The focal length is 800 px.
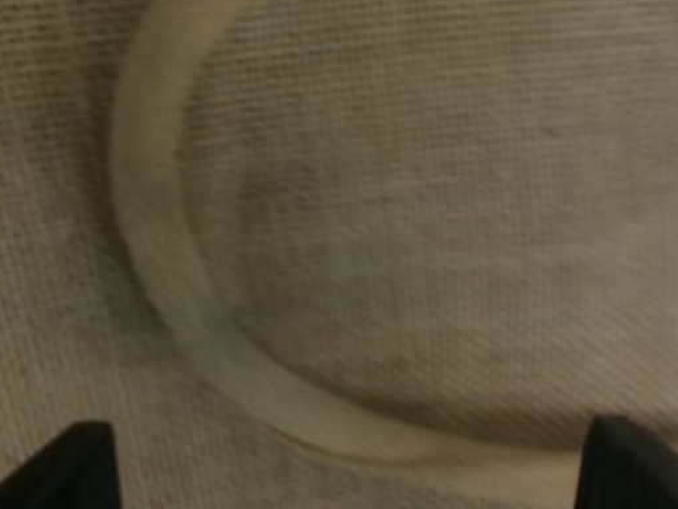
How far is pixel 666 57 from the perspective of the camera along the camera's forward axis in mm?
151

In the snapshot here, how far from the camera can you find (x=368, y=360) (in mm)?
160

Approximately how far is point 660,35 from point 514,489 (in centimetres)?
9.4

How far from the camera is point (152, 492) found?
16.2 centimetres

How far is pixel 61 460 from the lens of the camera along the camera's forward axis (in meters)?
0.104

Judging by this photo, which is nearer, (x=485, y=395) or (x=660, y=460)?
(x=660, y=460)

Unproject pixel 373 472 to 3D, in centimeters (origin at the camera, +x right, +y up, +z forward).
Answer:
(0.7, -4.5, 16.6)

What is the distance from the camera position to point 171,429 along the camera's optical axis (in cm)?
15.9

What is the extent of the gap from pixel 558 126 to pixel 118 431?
103mm

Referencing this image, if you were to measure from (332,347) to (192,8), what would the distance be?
0.222ft

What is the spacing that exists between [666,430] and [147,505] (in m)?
0.110

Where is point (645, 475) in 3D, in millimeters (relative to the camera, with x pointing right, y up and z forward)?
(39, -28, 102)

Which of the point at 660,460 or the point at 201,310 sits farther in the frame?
the point at 201,310

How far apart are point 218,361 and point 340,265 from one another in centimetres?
3.1

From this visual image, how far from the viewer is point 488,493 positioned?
16.9 cm

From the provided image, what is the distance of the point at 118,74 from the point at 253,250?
0.128 feet

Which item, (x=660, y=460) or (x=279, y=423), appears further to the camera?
(x=279, y=423)

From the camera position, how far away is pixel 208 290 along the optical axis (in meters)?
0.152

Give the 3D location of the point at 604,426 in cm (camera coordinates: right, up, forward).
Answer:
(3.8, -2.5, 11.6)

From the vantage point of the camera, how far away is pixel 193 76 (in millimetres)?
141

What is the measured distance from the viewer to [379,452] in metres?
0.164
